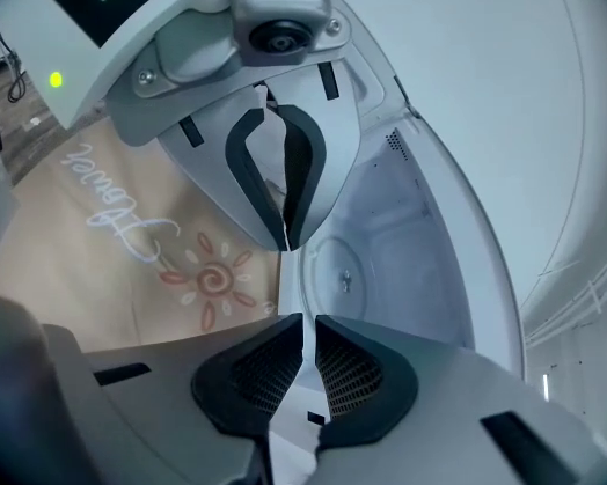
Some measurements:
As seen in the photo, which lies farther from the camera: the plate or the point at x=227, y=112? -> the plate
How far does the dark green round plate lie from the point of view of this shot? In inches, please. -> I don't see a dark green round plate.
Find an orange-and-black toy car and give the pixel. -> I don't see an orange-and-black toy car.
